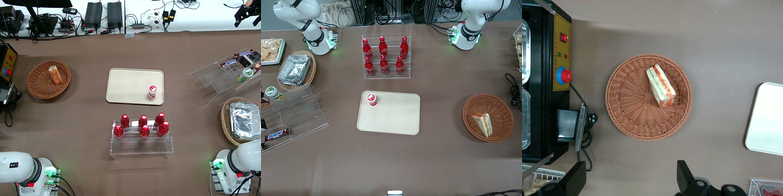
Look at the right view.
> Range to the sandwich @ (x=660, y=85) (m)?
0.490 m
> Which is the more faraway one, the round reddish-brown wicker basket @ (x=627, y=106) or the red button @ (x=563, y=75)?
the round reddish-brown wicker basket
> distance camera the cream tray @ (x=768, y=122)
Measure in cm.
59.9 cm
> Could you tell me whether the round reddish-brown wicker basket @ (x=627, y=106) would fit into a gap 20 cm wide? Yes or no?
no
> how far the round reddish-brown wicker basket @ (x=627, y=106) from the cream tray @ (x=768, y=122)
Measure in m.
0.536 m
